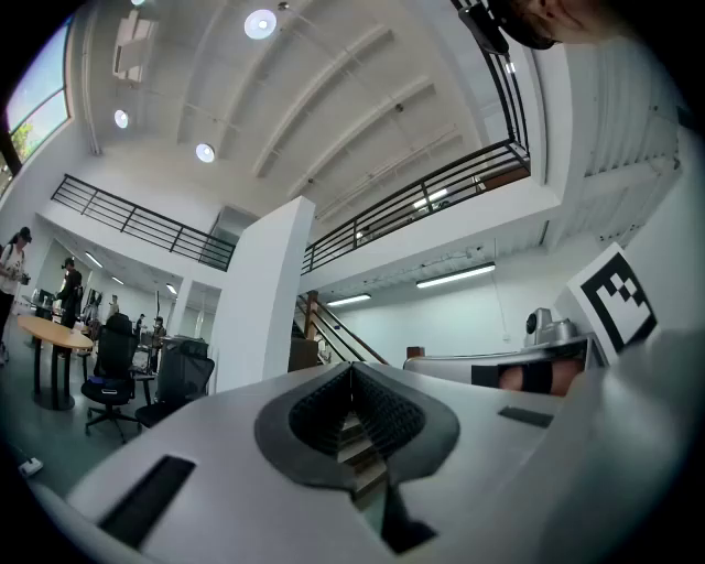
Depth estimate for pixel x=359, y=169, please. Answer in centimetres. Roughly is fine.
around 510 centimetres
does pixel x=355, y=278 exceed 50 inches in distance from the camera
yep
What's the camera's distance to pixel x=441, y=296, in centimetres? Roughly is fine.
around 276 centimetres
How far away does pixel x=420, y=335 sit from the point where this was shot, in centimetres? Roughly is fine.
around 282 centimetres
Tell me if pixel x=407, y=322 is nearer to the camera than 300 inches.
yep
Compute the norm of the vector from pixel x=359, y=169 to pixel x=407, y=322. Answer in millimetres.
around 5105 millimetres
